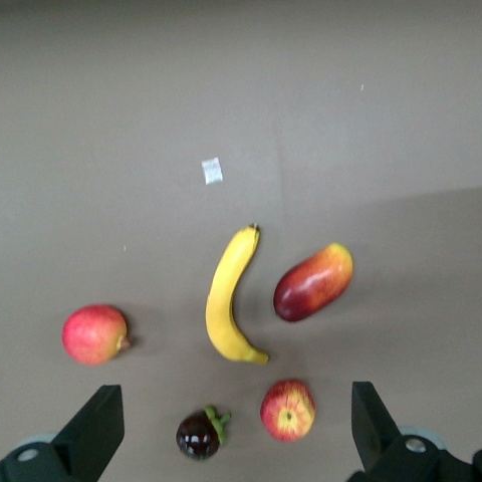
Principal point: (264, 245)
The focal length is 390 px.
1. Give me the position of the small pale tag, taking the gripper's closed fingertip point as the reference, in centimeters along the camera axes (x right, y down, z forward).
[-6.3, -16.3, 36.5]
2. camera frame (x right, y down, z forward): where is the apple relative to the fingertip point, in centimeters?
[4.1, 14.6, 32.4]
